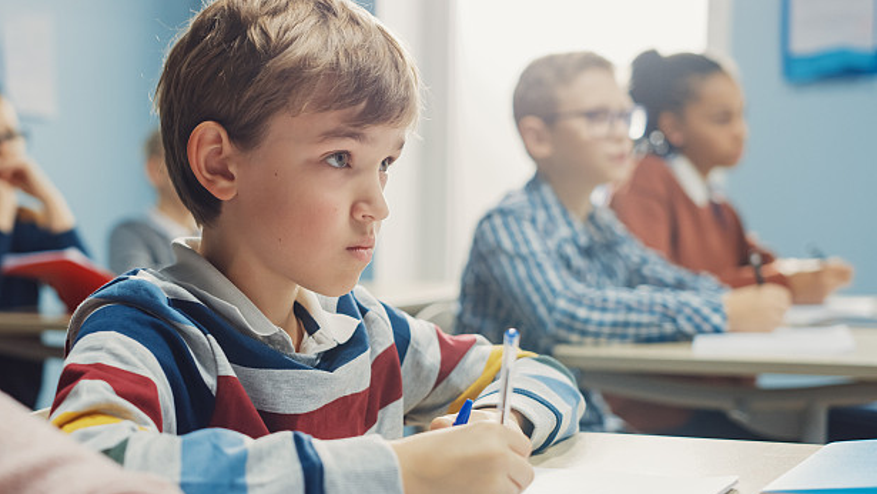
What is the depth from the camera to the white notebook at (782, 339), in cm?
196.8
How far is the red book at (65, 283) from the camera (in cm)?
206.6
